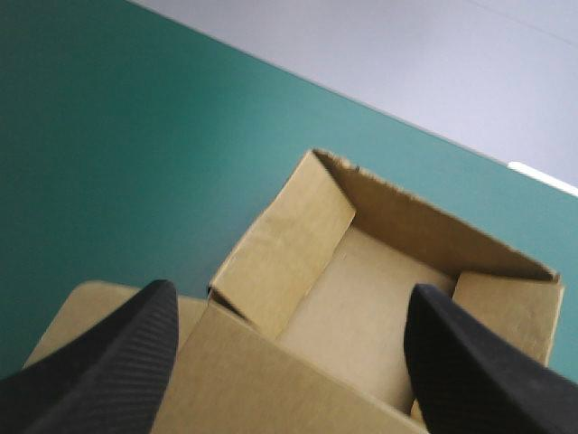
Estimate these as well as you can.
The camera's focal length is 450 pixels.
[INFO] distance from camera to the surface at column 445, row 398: 0.097 meters
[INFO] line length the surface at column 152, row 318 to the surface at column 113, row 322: 0.009 meters
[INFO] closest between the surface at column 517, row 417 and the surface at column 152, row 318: the surface at column 517, row 417
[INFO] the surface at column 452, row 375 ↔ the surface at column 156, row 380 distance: 0.066 meters
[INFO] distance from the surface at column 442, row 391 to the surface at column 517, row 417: 0.031 meters
